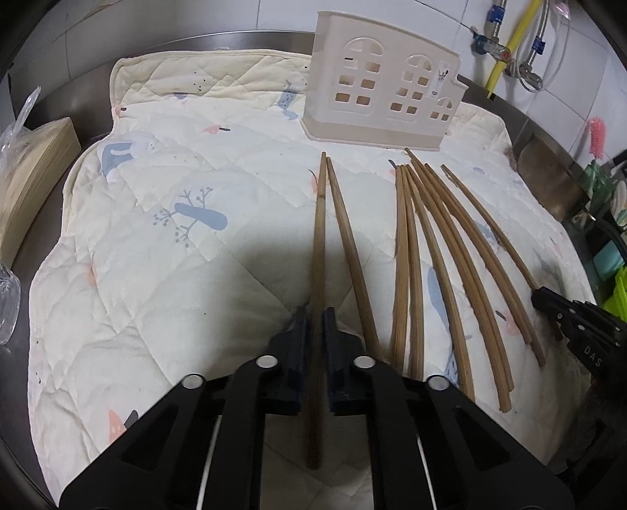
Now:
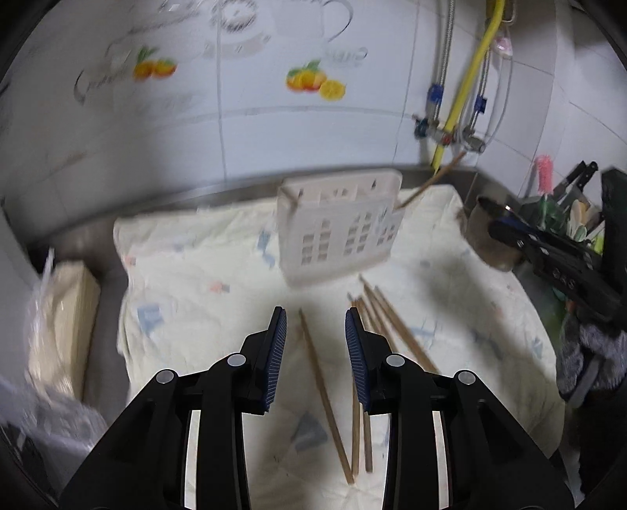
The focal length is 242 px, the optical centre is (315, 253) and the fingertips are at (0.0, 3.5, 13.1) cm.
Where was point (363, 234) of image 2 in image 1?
[418, 90]
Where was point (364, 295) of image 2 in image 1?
[411, 167]
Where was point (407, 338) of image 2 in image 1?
[469, 230]
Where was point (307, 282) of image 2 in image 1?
[337, 137]
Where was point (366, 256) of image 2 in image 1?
[415, 130]
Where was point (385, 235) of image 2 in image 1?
[440, 110]
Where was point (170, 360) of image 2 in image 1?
[118, 198]
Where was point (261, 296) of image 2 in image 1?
[269, 142]
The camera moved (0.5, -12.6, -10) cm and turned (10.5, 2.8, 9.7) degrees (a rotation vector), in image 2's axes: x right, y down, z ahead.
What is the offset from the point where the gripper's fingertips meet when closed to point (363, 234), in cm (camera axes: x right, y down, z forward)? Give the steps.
Match in image 1: (418, 90)
Lens distortion: too large to triangulate
Estimated depth ≈ 33.3 cm
Right of the camera = (x − centre x) × depth ÷ focal length = (363 − 315) × 33.3 ÷ 242 = 6.6 cm
Down from the camera = (y − centre y) × depth ÷ focal length = (234 − 253) × 33.3 ÷ 242 = -2.6 cm
From the fingertips = (right, down, depth) − fingertips = (6.6, -2.6, 33.3) − (0.0, 3.5, 13.1) = (6.6, -6.1, 20.2) cm
If I closed now, would that point be between the fingertips? no
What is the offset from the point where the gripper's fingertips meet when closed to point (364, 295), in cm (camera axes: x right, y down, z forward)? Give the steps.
Match in image 1: (411, 167)
Lens distortion: too large to triangulate
Estimated depth ≈ 35.3 cm
Right of the camera ≈ 7.3 cm
Down from the camera ≈ 6.4 cm
From the fingertips = (right, down, depth) − fingertips = (7.3, 6.4, 35.3) − (0.0, 3.5, 13.1) = (7.3, 2.9, 22.2) cm
If I closed now, would that point be between the fingertips? no
